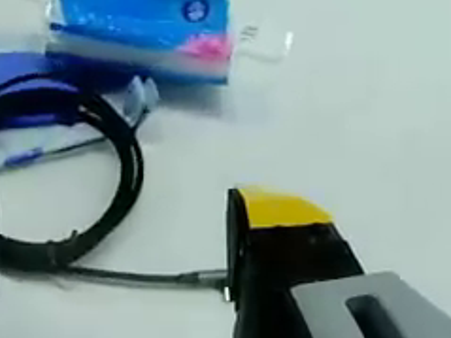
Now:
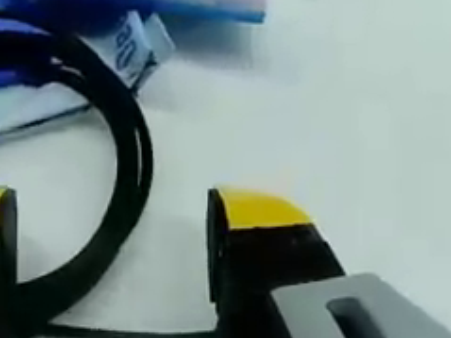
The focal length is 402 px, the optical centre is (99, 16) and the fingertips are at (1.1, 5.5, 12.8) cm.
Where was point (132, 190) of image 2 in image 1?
[127, 190]
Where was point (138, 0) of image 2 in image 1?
[140, 69]
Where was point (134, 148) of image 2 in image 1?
[132, 166]
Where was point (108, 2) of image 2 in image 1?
[119, 70]
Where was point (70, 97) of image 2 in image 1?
[92, 132]
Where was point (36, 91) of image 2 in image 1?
[69, 128]
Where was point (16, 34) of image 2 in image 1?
[54, 90]
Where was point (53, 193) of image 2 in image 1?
[77, 193]
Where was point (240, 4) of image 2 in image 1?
[209, 73]
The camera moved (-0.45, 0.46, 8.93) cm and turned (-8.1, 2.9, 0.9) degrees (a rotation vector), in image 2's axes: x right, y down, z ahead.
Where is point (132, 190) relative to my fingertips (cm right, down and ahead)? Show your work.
Same point in image 1: (127, 190)
Lens distortion: too large to triangulate
Depth ≈ 13.1 cm
Right of the camera ≈ 1.1 cm
Down from the camera ≈ 6.1 cm
Offset = (right, down, depth) - fingertips = (1.1, 6.1, 13.1) - (1.1, 5.5, 12.8) = (0.0, 0.6, 0.3) cm
Between the fingers? yes
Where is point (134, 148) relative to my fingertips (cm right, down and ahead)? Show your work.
Same point in image 1: (132, 166)
Lens distortion: too large to triangulate
Depth ≈ 14.3 cm
Right of the camera ≈ 1.3 cm
Down from the camera ≈ 4.9 cm
Offset = (right, down, depth) - fingertips = (1.3, 4.9, 14.3) - (1.1, 5.5, 12.8) = (0.2, -0.6, 1.5) cm
Between the fingers? no
